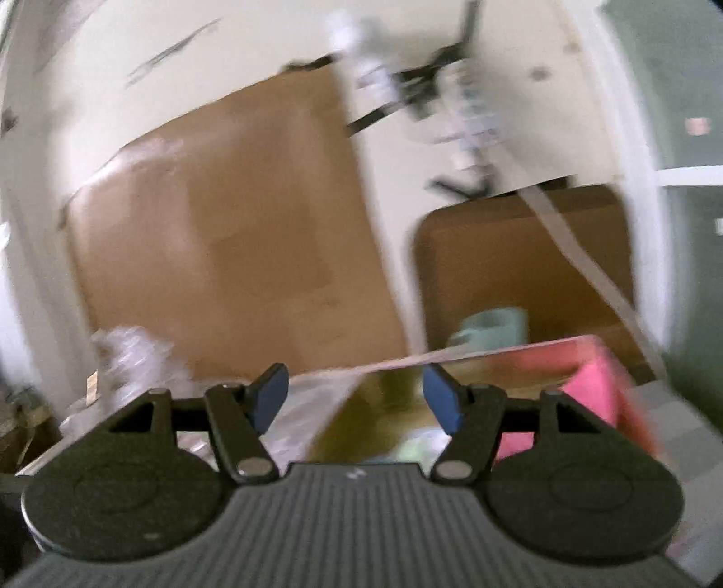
The distance from the camera to the point at (259, 31) is 42.2 centimeters.
Seen from the camera, the point at (443, 54) lies at a depth of 36.0 centimeters.
When the pink cloth near (592, 389) and the teal mug near (497, 326) are compared by distance to the camera, the closer is the pink cloth.
The z-distance from the camera to the point at (172, 249) is 52.2 centimeters.
Of the point at (473, 120) and the point at (401, 99), nearest the camera position is the point at (473, 120).
